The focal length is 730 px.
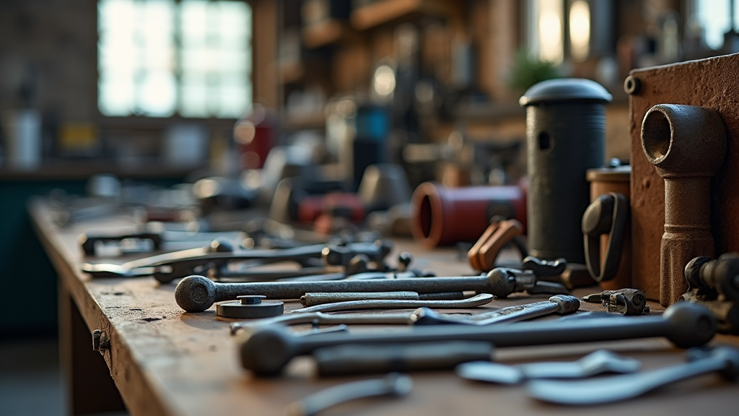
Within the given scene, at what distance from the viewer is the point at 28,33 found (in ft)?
20.5

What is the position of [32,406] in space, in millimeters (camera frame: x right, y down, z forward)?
(-1505, 884, 3271)

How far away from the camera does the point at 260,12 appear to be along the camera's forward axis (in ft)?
23.3

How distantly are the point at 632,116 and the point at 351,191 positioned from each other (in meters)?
1.83

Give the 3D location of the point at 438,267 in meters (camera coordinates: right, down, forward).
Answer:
(0.13, 0.11, 1.33)

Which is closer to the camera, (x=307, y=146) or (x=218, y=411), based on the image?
(x=218, y=411)

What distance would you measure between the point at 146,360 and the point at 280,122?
17.6 feet

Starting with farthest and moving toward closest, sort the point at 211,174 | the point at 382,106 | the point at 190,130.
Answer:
the point at 190,130, the point at 211,174, the point at 382,106

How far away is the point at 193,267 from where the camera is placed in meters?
1.20

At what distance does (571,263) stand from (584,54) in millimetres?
1972

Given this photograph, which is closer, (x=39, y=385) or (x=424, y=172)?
(x=424, y=172)

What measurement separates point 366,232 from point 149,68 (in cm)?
537

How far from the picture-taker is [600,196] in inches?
41.6

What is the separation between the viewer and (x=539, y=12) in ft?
11.1

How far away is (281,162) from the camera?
2.84 metres

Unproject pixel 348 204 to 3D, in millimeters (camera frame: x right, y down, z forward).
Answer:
(-64, -12, 2207)

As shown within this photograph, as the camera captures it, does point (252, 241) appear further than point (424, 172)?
No

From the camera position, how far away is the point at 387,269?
1.22 m

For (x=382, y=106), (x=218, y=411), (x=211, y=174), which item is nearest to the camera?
(x=218, y=411)

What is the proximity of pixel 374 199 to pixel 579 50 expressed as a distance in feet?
4.04

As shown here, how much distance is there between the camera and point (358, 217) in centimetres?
220

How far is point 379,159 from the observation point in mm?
2857

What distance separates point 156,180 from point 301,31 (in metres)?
1.85
